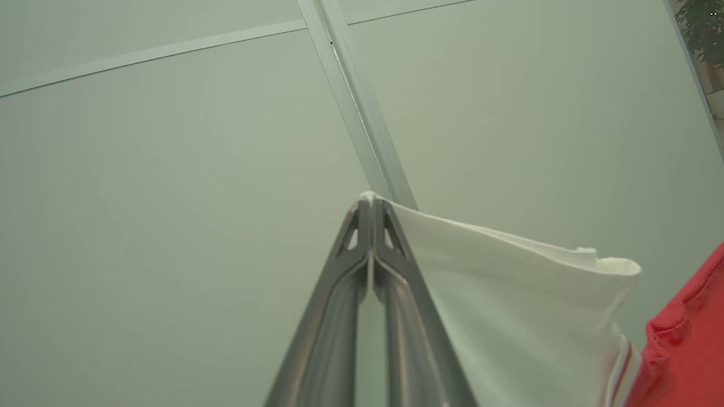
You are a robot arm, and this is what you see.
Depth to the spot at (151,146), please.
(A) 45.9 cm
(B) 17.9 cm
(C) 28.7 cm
A
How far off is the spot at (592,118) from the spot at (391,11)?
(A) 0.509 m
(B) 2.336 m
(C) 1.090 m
A
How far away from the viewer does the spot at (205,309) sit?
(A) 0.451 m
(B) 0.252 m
A
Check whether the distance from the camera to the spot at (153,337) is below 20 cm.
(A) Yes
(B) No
B
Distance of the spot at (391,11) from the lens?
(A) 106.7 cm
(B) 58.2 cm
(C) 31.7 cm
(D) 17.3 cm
B
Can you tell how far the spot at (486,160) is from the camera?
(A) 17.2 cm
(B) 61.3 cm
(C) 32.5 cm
B
